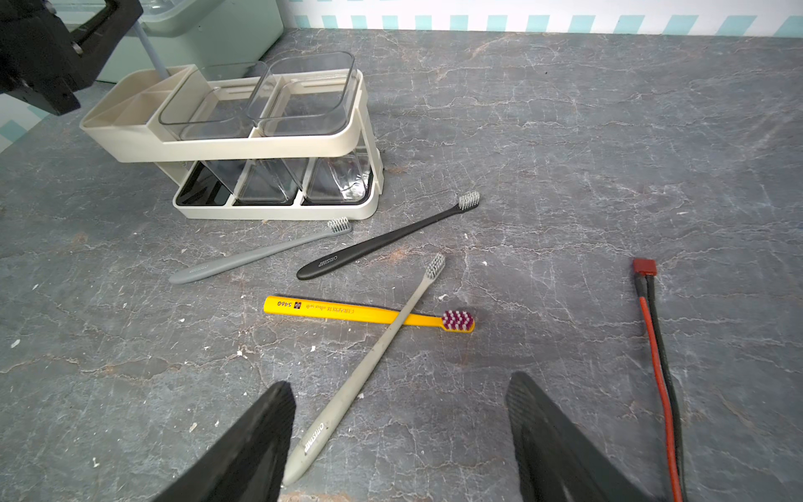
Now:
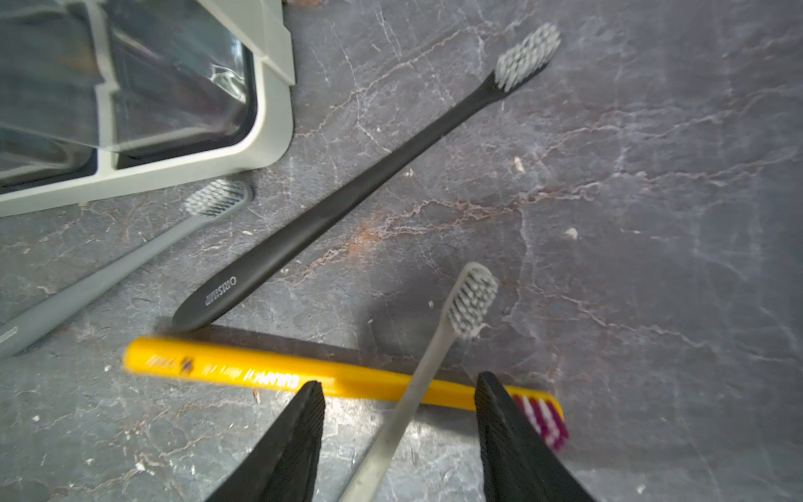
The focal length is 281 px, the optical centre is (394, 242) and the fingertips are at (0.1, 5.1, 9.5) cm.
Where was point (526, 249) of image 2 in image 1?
[466, 266]
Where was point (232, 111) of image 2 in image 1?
[358, 195]
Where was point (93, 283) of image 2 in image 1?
[259, 251]
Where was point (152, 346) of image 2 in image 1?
[281, 297]
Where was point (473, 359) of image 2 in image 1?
[438, 309]
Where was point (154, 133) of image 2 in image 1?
[321, 196]
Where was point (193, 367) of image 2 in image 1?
[299, 307]
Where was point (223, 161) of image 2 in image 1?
[346, 211]
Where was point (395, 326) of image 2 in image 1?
[405, 291]
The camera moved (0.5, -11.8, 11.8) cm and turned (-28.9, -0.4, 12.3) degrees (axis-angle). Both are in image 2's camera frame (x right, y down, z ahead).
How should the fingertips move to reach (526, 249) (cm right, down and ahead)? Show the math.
In image 1: (466, 266)
Lens distortion: small
With the camera's turn undone = (466, 266) rotated by (28.9, 0.4, -12.3) degrees = (463, 99)
Shift in y = 99 - 249 = -150 px
Pixels from centre = 99 - 242 = -143 px
Depth = (focal length · move down - pixels from centre · move ahead) / shift = (281 · (-11.8) - (-143) · 11.8) / (-150) = (-3315.8 - (-1687.4)) / (-150) = -1628.4 / (-150) = 10.9 cm
Right of the camera = (x - centre x) · depth / focal length = (526 - 394) · 10.9 / 281 = 5.1 cm
Down from the camera = (y - centre y) · depth / focal length = (249 - 242) · 10.9 / 281 = 0.3 cm
Offset = (right, down, depth) - fingertips = (5.1, 0.3, 10.9) - (0.1, 5.1, 9.5) = (5.0, -4.8, 1.4) cm
Would closing now pinch that exact spot? no
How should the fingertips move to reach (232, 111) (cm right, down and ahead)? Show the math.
In image 1: (358, 195)
Lens distortion: small
With the camera's turn undone = (358, 195) rotated by (28.9, 0.4, -12.3) degrees = (322, 33)
Shift in x = 322 - 232 = 90 px
Pixels from centre = 322 - 394 = -72 px
Depth = (focal length · move right - pixels from centre · move ahead) / shift = (281 · 0.5 - (-72) · 11.8) / 90 = (140.5 - (-849.6)) / 90 = 990.1 / 90 = 11.0 cm
Right of the camera ≈ -6.3 cm
Down from the camera ≈ -4.8 cm
Offset = (right, down, depth) - fingertips = (-6.3, -4.8, 11.0) - (0.1, 5.1, 9.5) = (-6.4, -9.9, 1.5) cm
Would closing now pinch that exact spot? no
